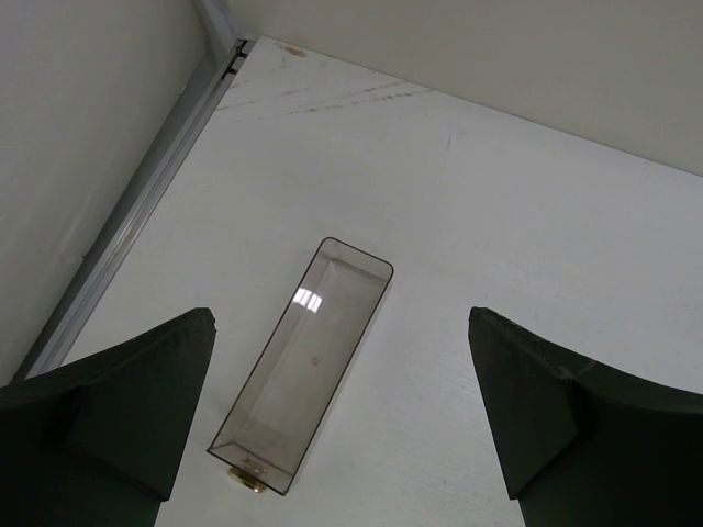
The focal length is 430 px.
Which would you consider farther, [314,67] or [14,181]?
[314,67]

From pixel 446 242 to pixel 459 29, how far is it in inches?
8.76

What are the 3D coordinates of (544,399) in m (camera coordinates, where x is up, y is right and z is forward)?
(-0.028, 0.040, 0.091)

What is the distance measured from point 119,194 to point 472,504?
0.573 m

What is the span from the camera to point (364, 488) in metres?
0.413

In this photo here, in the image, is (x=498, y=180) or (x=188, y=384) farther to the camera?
(x=498, y=180)

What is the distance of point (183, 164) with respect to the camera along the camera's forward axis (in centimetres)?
53.1

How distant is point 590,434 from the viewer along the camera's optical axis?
7.3 centimetres

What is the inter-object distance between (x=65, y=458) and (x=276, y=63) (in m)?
0.584

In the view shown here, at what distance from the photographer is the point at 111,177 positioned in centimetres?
56.2

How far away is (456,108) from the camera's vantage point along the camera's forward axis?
1.749 feet

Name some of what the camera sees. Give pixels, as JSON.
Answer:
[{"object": "clear rectangular plastic box", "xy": [305, 363]}]

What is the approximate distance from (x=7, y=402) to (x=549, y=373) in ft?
0.329

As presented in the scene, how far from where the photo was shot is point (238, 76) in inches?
22.27

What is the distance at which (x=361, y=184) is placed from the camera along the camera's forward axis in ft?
1.670

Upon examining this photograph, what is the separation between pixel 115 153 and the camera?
0.553 meters

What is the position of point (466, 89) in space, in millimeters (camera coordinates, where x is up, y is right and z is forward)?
(219, 136, 520)

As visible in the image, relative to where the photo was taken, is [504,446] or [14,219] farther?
[14,219]
